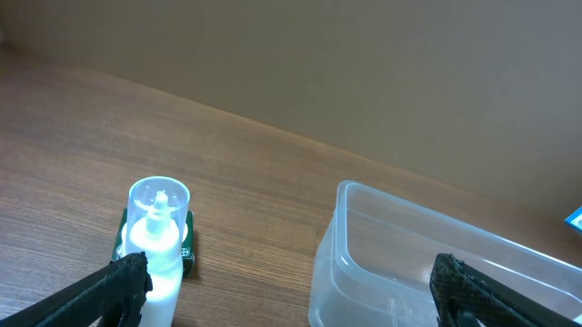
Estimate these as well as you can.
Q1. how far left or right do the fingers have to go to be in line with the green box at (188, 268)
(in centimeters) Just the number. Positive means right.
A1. -9.2

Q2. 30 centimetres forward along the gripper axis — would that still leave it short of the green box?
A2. no

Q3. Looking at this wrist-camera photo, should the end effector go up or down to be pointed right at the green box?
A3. down

